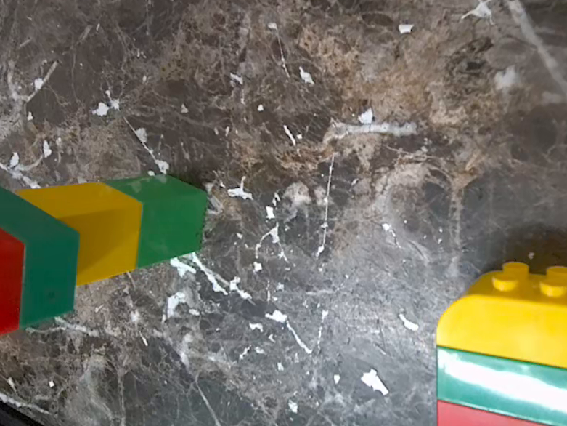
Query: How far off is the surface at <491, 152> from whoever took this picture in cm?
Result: ~17.7 centimetres
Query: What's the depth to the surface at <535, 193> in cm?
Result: ~16.8 centimetres
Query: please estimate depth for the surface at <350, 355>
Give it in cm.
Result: ~23.2 centimetres
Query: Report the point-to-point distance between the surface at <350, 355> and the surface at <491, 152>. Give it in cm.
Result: ~11.1 centimetres
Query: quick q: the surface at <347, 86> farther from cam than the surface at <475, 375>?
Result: yes
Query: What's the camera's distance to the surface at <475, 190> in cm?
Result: ~18.3 centimetres
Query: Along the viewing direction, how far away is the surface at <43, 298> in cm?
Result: ~20.7 centimetres
